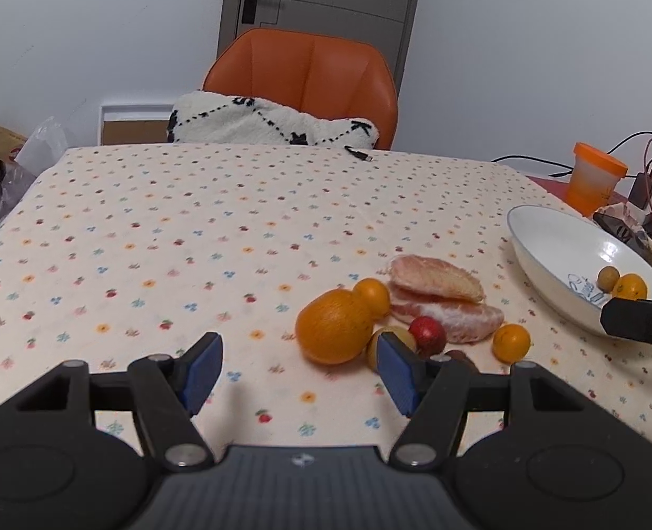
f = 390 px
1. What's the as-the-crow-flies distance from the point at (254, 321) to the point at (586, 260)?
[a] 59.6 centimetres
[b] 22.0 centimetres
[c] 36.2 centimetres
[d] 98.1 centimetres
c
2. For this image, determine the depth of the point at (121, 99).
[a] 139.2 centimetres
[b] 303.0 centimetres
a
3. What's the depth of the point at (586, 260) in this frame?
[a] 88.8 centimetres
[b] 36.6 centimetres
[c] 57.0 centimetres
b
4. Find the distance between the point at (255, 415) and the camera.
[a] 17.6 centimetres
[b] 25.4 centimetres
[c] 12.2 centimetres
a
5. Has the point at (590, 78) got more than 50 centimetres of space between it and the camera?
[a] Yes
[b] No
a
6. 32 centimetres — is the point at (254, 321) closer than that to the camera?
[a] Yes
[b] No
a
